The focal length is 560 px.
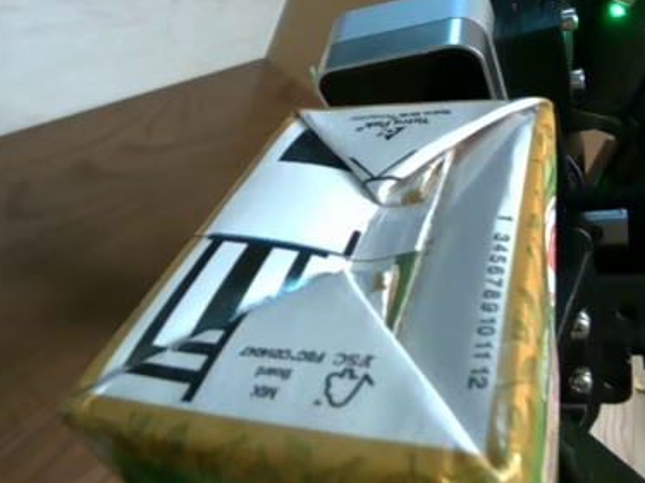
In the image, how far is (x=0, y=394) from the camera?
0.45 m

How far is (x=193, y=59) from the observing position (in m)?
0.84

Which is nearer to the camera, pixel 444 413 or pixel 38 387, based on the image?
pixel 444 413

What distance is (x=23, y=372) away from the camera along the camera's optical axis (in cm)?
46.2

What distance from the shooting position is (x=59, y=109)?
68.3 centimetres

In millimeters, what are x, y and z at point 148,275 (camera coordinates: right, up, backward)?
(-170, -34, -579)

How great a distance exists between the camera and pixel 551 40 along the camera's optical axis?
0.413 feet

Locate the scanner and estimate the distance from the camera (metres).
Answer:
(405,47), 0.125 metres

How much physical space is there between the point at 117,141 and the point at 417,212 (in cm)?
69.2

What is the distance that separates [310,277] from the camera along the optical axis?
0.200 feet

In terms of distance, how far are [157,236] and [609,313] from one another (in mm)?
531

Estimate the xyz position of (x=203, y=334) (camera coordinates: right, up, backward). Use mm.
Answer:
(-12, -9, -58)

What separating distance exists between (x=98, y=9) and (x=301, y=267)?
667 millimetres

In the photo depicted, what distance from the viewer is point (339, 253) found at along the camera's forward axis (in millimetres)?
64

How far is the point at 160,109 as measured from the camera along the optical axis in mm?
788

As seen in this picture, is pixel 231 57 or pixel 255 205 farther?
pixel 231 57

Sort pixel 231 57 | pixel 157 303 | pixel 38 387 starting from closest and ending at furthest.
pixel 157 303, pixel 38 387, pixel 231 57

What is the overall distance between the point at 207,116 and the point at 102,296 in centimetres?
36.4
